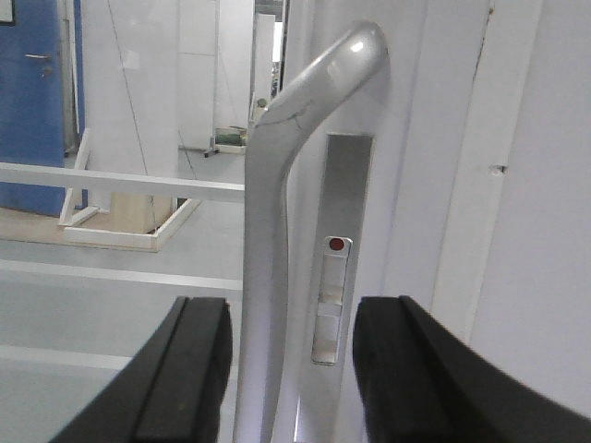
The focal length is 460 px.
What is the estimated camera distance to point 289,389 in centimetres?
30.4

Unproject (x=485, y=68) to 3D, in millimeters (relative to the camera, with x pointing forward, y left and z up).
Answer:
(251, -105, 76)

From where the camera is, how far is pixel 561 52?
0.827 feet

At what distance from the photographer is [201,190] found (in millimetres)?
303

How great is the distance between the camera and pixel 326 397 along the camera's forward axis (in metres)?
0.302

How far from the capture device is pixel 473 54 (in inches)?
9.78

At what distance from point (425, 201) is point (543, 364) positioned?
0.144 m

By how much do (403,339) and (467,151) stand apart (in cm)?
19.5

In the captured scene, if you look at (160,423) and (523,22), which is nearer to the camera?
(160,423)

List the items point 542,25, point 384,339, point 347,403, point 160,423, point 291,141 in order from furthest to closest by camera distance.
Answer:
1. point 347,403
2. point 542,25
3. point 291,141
4. point 384,339
5. point 160,423

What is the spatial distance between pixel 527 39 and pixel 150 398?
10.15 inches

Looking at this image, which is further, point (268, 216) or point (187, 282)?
point (187, 282)

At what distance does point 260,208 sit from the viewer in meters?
0.227

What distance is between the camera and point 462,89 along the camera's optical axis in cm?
25.3

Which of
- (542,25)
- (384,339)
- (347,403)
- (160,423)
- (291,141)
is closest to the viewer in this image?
(160,423)

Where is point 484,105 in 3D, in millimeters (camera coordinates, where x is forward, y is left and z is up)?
(256, -107, 57)

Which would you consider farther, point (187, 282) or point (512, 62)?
point (187, 282)

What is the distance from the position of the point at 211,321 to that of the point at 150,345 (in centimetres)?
1.3

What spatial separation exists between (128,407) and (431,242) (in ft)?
0.762

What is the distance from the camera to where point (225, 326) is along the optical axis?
10.4cm

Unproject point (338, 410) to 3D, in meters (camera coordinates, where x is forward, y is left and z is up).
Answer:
(0.303, -0.030, -0.132)

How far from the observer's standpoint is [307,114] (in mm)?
215
